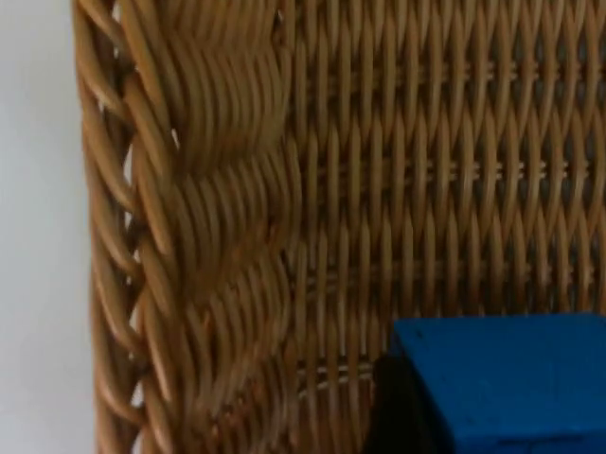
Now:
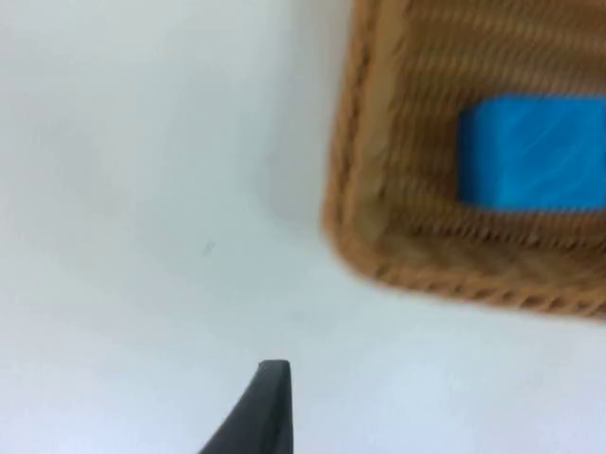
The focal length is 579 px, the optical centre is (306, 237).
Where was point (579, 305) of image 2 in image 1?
out of view
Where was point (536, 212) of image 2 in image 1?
out of view
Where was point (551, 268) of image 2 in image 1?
out of view
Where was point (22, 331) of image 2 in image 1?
out of view
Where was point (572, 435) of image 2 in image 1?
out of view
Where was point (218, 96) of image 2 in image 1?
out of view
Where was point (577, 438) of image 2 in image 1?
out of view
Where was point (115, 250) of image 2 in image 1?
out of view
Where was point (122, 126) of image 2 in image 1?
out of view
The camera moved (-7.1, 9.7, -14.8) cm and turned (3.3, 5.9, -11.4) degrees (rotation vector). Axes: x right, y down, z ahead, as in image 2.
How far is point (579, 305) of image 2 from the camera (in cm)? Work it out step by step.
Match in image 1: out of view, so can't triangulate
Depth ≈ 25.4 cm
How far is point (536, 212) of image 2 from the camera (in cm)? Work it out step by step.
Match in image 1: out of view, so can't triangulate
Depth ≈ 30.4 cm
